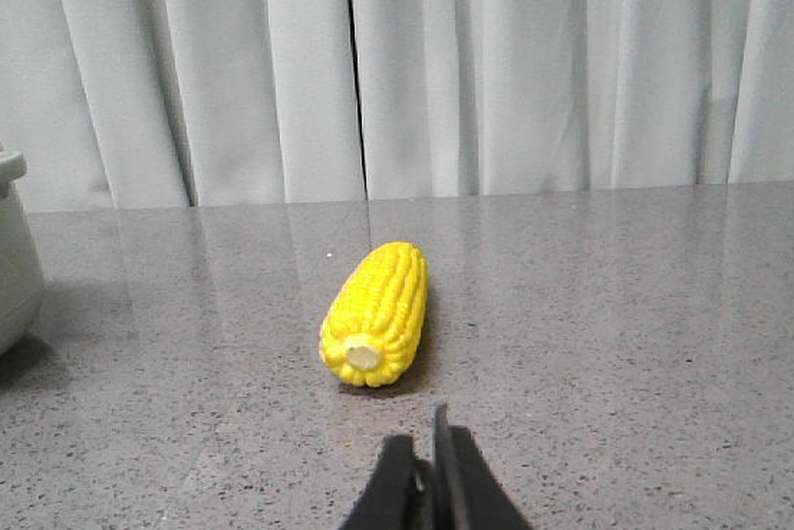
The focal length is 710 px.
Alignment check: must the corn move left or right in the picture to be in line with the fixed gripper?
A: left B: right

B

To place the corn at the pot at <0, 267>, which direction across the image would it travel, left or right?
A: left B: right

A

